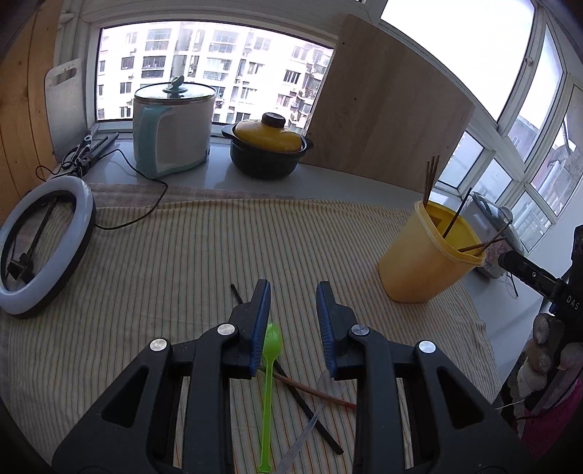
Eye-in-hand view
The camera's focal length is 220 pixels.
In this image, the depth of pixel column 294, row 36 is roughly 39 cm.
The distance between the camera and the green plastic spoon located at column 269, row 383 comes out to 19 cm.
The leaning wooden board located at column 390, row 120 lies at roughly 52 cm from the camera.
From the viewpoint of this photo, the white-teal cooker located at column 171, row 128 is 30 cm away.
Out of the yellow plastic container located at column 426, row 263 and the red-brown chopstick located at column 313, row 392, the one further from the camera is the yellow plastic container.
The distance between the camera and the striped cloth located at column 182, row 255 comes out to 27 cm.
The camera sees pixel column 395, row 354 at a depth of 7 cm.
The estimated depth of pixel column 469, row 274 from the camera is 47 cm.
